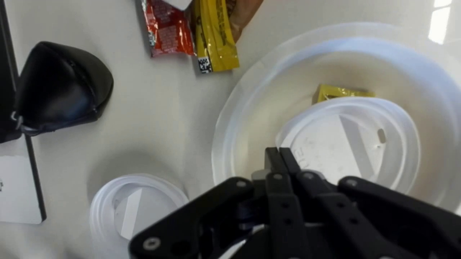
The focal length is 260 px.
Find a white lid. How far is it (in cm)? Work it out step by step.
Pixel: (324, 147)
Endpoints: (279, 131), (420, 148)
Apparent size = sqrt((420 - 279)^2 + (148 - 131)^2) = 142 px
True size ≈ 9.8 cm
Distance from the camera = focal length * true size / apparent size = 260 * 9.8 / 142 = 17.9 cm
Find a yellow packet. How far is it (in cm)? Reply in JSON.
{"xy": [340, 92], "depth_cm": 18.7}
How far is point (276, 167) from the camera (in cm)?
13.9
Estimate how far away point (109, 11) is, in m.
0.20
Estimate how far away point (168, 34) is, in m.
0.18
